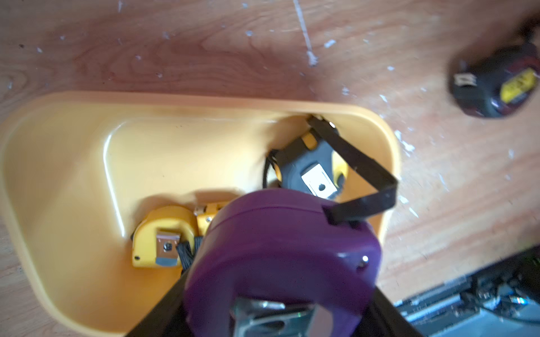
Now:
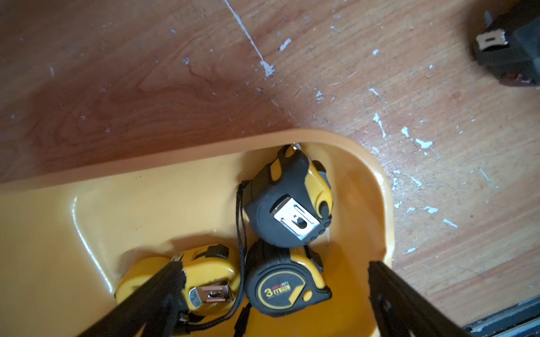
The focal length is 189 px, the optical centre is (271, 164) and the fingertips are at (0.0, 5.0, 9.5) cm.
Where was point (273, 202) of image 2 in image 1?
[305, 166]
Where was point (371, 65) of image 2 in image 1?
[386, 77]
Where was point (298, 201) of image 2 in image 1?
[324, 169]
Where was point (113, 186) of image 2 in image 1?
[152, 129]
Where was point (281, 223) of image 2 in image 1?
[306, 184]
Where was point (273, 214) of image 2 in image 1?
[301, 176]
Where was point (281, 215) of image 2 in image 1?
[307, 178]
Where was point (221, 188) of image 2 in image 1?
[252, 151]
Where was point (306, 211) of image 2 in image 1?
[329, 178]
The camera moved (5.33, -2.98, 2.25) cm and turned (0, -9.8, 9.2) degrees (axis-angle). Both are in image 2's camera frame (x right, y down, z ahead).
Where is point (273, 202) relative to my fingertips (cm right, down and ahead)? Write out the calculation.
In image 1: (305, 166)
Lens distortion: small
Corrected for the turn = (305, 166) rotated by (0, 9.8, -9.2) degrees = (340, 158)
Parallax in x = 340 - 273 = 67 px
Pixels from centre = 340 - 271 = 69 px
Depth = (focal length * move right - pixels from centre * move ahead) / parallax = (189 * 5.33 - 69 * 2.25) / 67 = (1007.37 - 155.25) / 67 = 852.12 / 67 = 12.7 cm
Right of the camera ~ 0.2 cm
Down from the camera ~ 2.4 cm
From the fingertips = (right, down, depth) - fingertips = (0.2, 2.4, 12.7) - (0.0, 5.0, 9.5) = (0.2, -2.6, 3.2) cm
Is that point where the fingertips would close? no
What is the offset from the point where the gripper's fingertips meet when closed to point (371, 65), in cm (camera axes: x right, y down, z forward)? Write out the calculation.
In image 1: (386, 77)
Lens distortion: small
Corrected for the turn = (386, 77) rotated by (0, 9.8, -9.2) degrees = (417, 44)
Parallax in x = 417 - 371 = 46 px
Pixels from centre = 417 - 271 = 146 px
Depth = (focal length * move right - pixels from centre * move ahead) / parallax = (189 * 5.33 - 146 * 2.25) / 46 = (1007.37 - 328.5) / 46 = 678.87 / 46 = 14.8 cm
Right of the camera ~ 7.9 cm
Down from the camera ~ -7.3 cm
From the fingertips = (right, down, depth) - fingertips = (7.9, -7.3, 14.8) - (0.0, 5.0, 9.5) = (7.9, -12.3, 5.3) cm
Is that point where the fingertips would close? no
